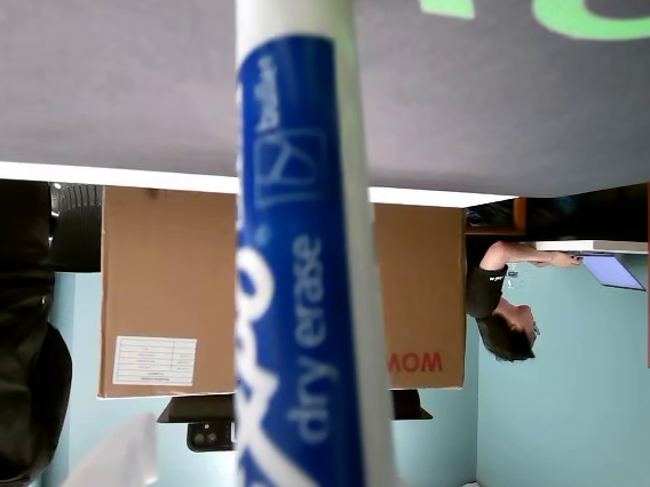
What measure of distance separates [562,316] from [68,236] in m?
2.381

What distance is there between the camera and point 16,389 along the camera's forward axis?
1026 millimetres

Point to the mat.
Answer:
(95,66)

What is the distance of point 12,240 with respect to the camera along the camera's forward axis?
3.459 ft

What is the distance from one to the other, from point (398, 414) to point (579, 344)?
6.671ft

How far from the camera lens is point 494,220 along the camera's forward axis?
1567 mm

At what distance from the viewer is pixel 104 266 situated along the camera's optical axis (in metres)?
0.400

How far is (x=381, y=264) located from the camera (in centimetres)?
45.0

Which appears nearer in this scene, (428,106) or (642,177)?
(428,106)

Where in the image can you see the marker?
(301, 308)

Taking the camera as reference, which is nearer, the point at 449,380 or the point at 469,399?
the point at 449,380

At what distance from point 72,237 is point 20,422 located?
0.668 metres

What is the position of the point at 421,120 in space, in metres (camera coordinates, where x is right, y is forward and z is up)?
(0.031, 0.129, 0.039)

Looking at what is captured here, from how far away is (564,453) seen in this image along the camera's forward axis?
2184 mm

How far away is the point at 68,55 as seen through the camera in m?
0.089

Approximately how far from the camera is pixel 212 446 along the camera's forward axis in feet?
1.443

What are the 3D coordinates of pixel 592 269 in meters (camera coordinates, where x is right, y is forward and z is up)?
(1.168, 1.793, -0.113)

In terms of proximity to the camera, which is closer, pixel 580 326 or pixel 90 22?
pixel 90 22

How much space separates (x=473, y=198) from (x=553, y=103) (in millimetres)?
180
